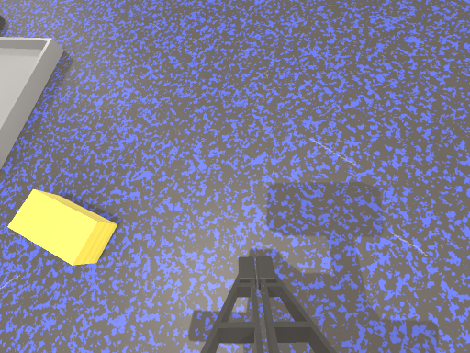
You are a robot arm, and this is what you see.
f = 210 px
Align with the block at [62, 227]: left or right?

left

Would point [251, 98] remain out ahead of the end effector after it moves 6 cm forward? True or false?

true

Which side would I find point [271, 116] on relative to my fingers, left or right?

right

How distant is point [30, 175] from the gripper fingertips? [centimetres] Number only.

19.4

